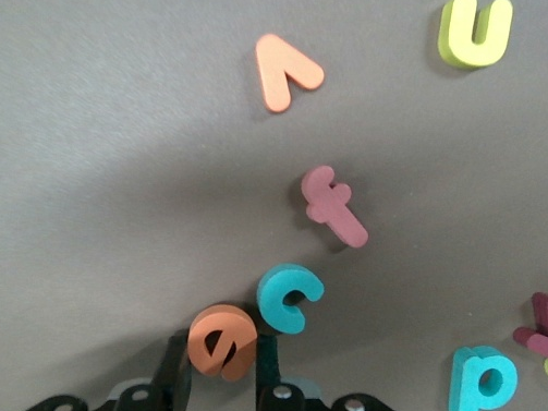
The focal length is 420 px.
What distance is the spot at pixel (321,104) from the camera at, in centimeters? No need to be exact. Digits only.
16
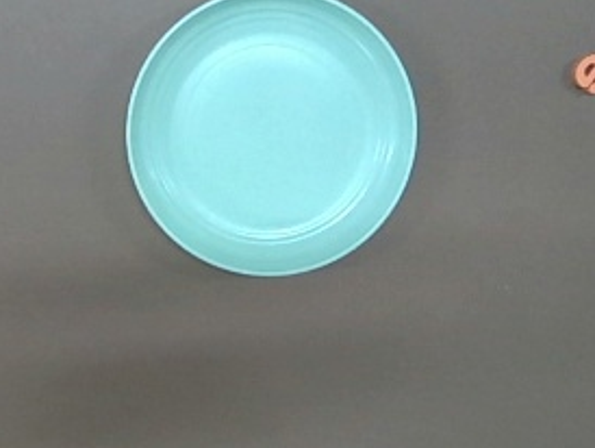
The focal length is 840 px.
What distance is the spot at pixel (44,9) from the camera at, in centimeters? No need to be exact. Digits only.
56
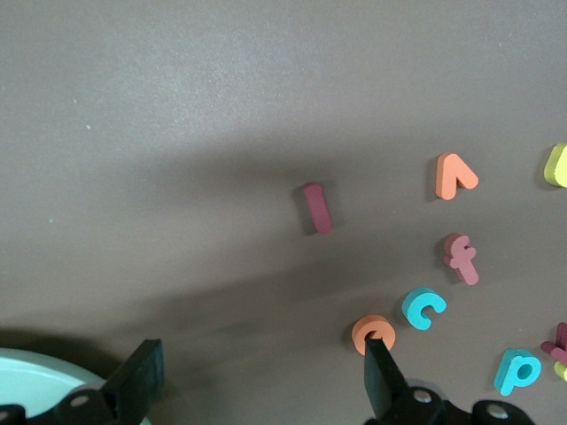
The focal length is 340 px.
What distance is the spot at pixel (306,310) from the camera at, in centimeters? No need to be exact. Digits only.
20
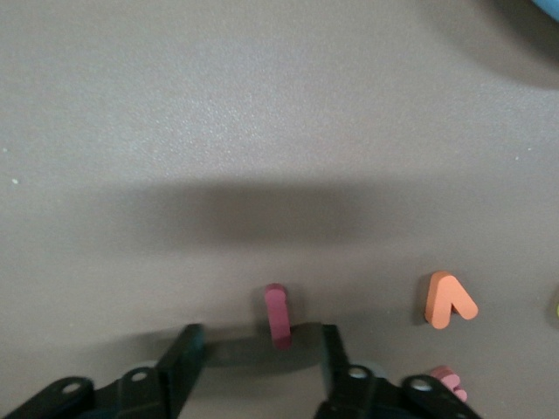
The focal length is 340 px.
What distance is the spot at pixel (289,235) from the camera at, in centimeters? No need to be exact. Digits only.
15
